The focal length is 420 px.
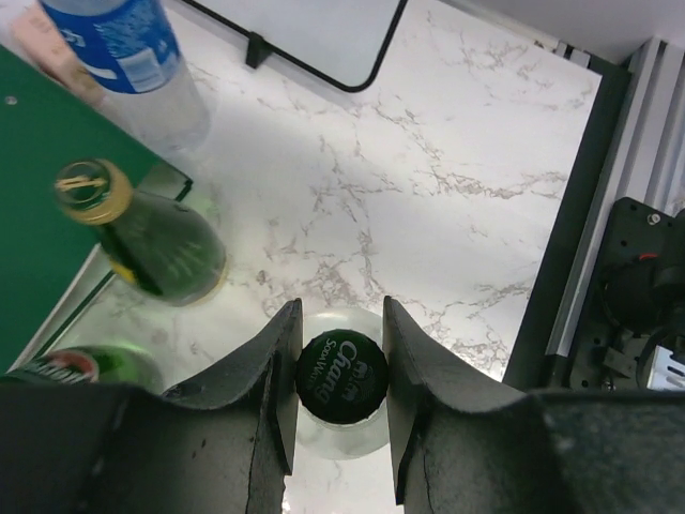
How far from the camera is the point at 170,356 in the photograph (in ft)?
1.122

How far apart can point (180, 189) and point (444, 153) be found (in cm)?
24.8

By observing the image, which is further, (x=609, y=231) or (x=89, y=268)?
(x=609, y=231)

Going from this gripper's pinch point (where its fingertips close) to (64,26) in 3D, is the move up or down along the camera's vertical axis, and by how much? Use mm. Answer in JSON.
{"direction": "up", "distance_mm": 149}

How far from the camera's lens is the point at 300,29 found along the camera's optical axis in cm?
37.0

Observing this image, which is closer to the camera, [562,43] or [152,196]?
[152,196]

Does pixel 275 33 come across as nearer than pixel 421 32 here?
Yes

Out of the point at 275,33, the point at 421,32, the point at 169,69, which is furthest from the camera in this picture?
the point at 421,32

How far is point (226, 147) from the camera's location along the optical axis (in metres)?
0.388

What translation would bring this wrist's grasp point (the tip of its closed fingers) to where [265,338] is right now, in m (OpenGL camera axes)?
(-0.019, -0.002, 0.044)

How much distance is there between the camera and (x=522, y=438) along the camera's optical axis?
4.3 centimetres

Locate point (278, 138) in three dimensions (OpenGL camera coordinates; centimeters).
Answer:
(-6.6, 11.3, -39.6)

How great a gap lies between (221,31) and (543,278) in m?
0.398

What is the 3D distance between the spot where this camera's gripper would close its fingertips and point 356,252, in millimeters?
230

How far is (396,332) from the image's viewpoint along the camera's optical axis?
0.372 ft

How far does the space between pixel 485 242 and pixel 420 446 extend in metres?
0.335

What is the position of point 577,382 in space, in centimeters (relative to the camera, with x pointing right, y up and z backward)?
(20.0, -10.9, -36.3)

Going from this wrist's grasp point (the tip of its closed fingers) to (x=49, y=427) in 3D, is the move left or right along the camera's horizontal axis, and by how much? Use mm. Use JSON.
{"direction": "left", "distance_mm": 22}

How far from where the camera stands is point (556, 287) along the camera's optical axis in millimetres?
398

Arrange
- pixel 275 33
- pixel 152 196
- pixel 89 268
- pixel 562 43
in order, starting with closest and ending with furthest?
pixel 152 196 → pixel 89 268 → pixel 275 33 → pixel 562 43

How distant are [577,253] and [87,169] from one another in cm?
40.8

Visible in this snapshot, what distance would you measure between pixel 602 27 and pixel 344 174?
36.1cm

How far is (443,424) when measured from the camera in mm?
63

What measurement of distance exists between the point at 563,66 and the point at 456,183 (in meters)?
0.192

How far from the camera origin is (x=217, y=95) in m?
0.400

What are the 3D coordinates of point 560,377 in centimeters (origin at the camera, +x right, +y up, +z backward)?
(18.8, -10.6, -37.0)

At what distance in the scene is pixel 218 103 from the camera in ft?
1.305
